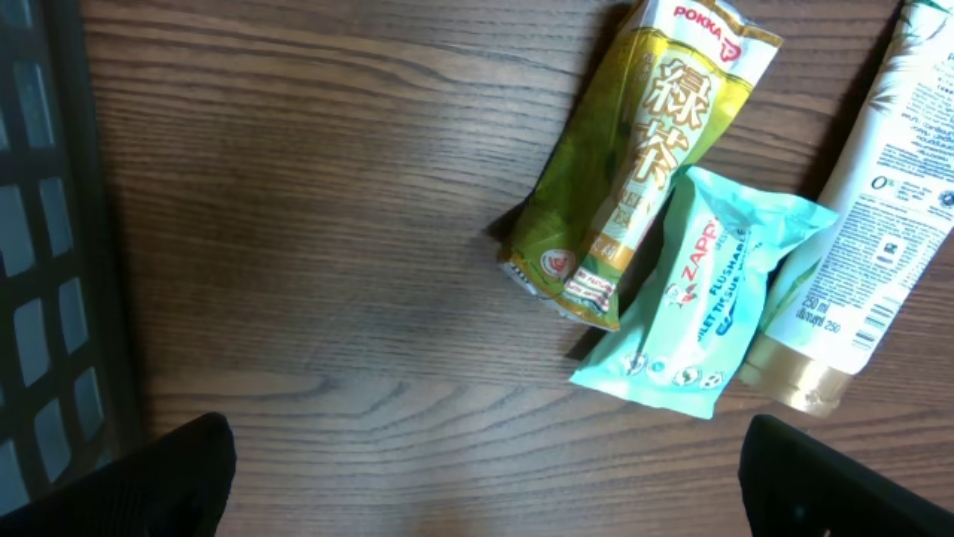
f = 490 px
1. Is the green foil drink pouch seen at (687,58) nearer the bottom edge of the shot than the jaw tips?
no
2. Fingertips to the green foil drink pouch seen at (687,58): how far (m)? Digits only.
0.153
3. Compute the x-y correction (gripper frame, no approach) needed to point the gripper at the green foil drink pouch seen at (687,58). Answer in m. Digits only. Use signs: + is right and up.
(0.075, 0.064)
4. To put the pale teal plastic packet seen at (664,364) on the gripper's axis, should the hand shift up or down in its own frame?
down
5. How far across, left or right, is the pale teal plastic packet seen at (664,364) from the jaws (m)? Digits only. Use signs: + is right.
0.089
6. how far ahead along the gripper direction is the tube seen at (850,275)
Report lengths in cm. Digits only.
12.2
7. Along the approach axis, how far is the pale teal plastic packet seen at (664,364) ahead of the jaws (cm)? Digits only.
11.7
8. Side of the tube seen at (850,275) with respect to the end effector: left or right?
right
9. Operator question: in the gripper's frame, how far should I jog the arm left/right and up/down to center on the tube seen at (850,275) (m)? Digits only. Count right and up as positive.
(0.167, -0.024)
